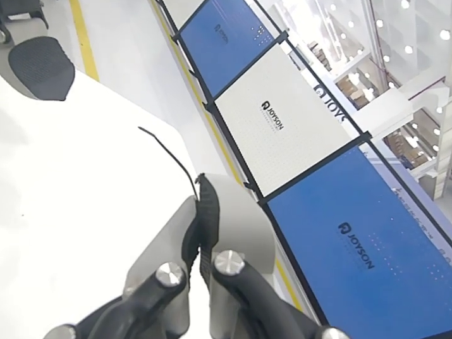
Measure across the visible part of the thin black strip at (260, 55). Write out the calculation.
True size ≈ 90.6 cm
Opposite edges: (214, 96), (286, 33)
Size in the image = sqrt((286 - 214)^2 + (96 - 33)^2) = 96 px
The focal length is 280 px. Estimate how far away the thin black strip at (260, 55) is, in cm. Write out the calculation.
Depth = focal length * true size / size in the image = 280 * 90.6 / 96 = 264.2 cm
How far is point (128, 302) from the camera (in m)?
0.08
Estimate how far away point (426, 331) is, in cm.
147.1
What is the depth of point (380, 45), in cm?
467.3
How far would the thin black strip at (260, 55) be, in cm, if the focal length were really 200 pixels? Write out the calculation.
Depth = focal length * true size / size in the image = 200 * 90.6 / 96 = 188.8 cm
